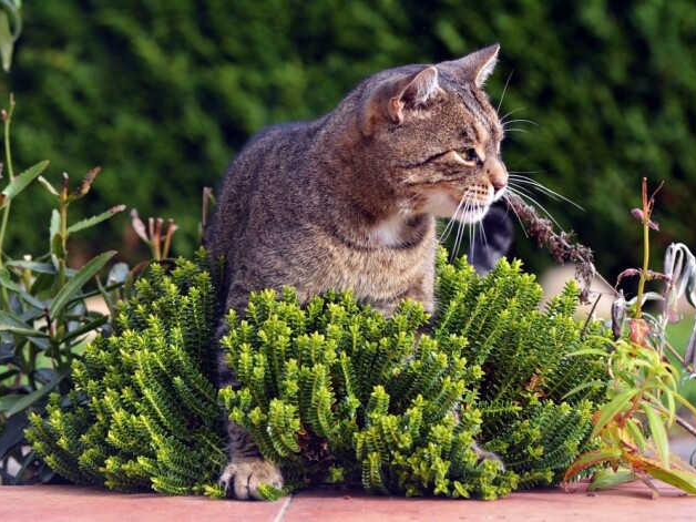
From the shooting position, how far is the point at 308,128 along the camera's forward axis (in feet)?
11.8

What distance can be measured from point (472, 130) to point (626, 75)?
4.31 m

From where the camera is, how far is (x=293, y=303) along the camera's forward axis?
9.80 ft

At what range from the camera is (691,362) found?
10.1 ft

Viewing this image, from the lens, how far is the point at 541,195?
748 cm

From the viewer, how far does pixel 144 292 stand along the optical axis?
130 inches

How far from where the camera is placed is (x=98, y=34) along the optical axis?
713 centimetres

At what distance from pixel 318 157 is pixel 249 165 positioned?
451mm

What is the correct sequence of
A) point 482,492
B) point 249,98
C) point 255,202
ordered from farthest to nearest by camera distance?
point 249,98, point 255,202, point 482,492

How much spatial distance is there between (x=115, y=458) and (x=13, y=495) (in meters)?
0.30

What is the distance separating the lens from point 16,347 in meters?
3.59

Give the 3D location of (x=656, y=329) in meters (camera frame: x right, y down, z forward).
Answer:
(0.84, 0.19, 3.03)

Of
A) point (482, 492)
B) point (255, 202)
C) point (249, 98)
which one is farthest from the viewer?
point (249, 98)

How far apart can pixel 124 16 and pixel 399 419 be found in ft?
16.2

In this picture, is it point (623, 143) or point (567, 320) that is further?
point (623, 143)

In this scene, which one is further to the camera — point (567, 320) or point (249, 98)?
point (249, 98)

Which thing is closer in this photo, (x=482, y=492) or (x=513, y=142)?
(x=482, y=492)

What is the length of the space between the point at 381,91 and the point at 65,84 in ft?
14.0

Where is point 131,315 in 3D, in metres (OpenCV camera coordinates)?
(-0.64, 0.16, 3.25)

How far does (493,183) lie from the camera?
3.27 meters

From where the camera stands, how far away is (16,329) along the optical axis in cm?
328

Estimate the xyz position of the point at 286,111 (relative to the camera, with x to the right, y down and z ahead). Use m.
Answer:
(-0.39, -0.94, 6.97)

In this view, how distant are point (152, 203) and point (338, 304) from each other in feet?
14.1
